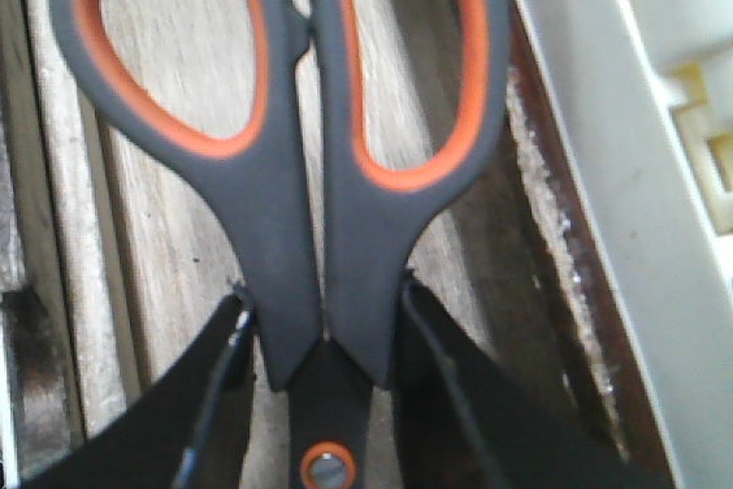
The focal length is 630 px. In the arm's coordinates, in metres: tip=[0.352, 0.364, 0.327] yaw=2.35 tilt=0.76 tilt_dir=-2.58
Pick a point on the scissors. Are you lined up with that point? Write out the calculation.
Scissors: pixel (281, 245)
Spot straight below the gripper: (325, 339)
Error right in the image ≈ -0.011 m
Error up in the image ≈ 0.011 m
Image right, in the arm's axes = (cos(yaw), sin(yaw)) = (cos(2.35), sin(2.35)) = (-0.703, 0.711)
Image up, in the arm's axes = (-sin(yaw), cos(yaw)) = (-0.711, -0.703)
Move = error right × image right + error up × image up = -0.011 × (-0.703, 0.711) + 0.011 × (-0.711, -0.703) = (0.000, -0.016) m
New position = tip + move = (0.352, 0.364) + (0.000, -0.016) = (0.352, 0.348) m
Distance to move = √(0.000² + (-0.016)²) = 0.016 m
Lined up (within 0.02 m)? 0.016 < 0.02, so yes
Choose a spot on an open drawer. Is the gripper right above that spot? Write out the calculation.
Open drawer: pixel (181, 38)
Spot straight below the gripper: (325, 339)
Error right in the image ≈ -0.032 m
Error up in the image ≈ 0.107 m
Image right, in the arm's axes = (cos(yaw), sin(yaw)) = (cos(2.35), sin(2.35)) = (-0.703, 0.711)
Image up, in the arm's axes = (-sin(yaw), cos(yaw)) = (-0.711, -0.703)
Move = error right × image right + error up × image up = -0.032 × (-0.703, 0.711) + 0.107 × (-0.711, -0.703) = (-0.054, -0.098) m
New position = tip + move = (0.352, 0.364) + (-0.054, -0.098) = (0.298, 0.266) m
Distance to move = √((-0.054)² + (-0.098)²) = 0.112 m
Lined up (within 0.02 m)? 0.112 ≥ 0.02, so no
